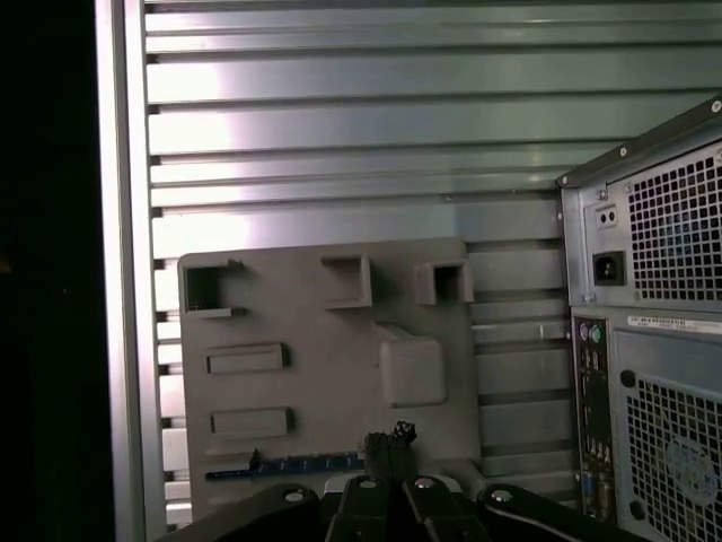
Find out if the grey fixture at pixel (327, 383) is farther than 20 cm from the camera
yep
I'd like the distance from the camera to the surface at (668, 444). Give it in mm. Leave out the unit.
248
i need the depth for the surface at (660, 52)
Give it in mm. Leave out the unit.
364
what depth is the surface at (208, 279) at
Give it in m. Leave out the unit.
0.330
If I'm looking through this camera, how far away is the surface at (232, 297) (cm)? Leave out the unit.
33.3
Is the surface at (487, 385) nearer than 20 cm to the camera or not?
nope
